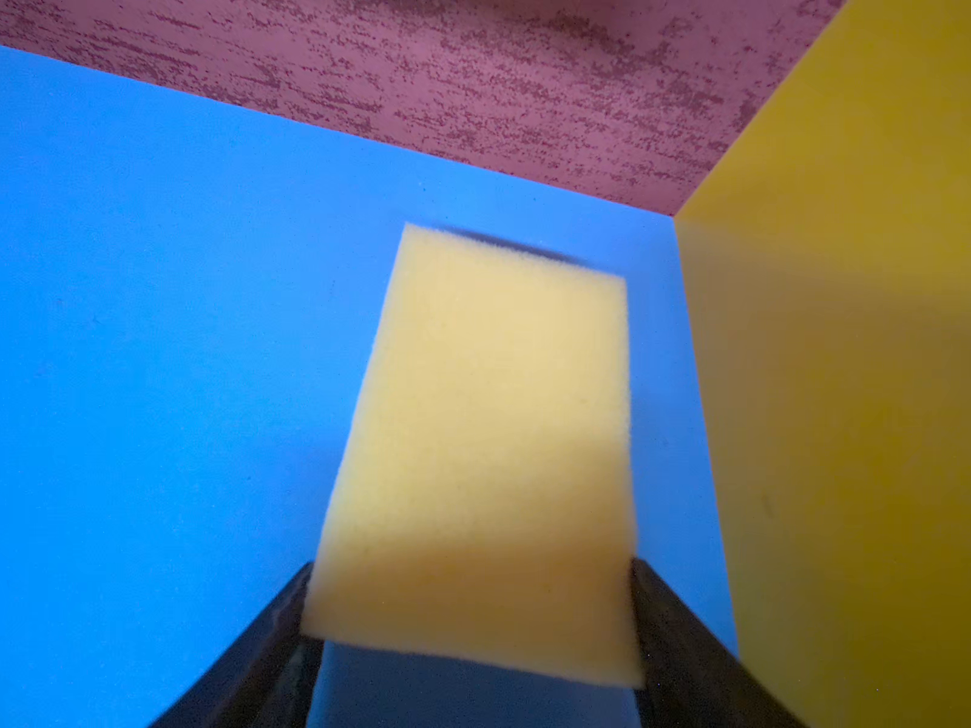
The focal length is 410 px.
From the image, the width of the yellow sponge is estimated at 6.6 centimetres.
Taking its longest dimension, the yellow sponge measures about 9.6 centimetres.
